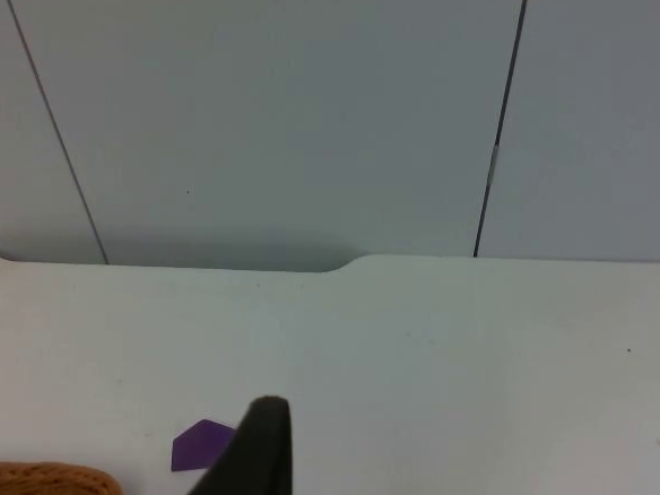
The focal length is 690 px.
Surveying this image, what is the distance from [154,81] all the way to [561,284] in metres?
0.439

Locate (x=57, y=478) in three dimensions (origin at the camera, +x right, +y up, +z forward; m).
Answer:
(-0.194, -0.165, 0.489)

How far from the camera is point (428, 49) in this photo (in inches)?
22.16

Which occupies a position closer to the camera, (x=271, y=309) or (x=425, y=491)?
(x=425, y=491)

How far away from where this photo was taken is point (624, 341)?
64.6 cm

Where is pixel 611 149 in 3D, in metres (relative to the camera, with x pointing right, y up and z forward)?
(0.249, 0.087, 0.620)

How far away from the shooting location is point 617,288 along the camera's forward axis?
0.697 m

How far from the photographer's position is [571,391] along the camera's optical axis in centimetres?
60.7

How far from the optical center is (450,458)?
1.845 ft

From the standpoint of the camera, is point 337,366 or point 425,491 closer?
point 425,491

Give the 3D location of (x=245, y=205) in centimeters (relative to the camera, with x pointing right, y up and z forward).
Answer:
(-8.6, 4.3, 70.3)

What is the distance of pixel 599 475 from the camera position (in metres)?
0.549

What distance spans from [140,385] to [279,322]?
0.142 meters

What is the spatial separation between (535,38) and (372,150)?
16.9 cm

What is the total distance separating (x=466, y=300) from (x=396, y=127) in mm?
192

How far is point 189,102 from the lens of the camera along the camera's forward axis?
61.9 cm

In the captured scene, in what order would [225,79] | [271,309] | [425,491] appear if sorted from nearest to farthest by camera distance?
[425,491] → [225,79] → [271,309]

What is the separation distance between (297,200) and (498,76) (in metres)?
0.228

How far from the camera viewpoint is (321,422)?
23.20 inches

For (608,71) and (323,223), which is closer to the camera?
(608,71)

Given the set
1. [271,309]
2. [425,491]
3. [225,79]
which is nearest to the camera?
[425,491]

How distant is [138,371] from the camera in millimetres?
634

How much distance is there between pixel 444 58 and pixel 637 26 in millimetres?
145
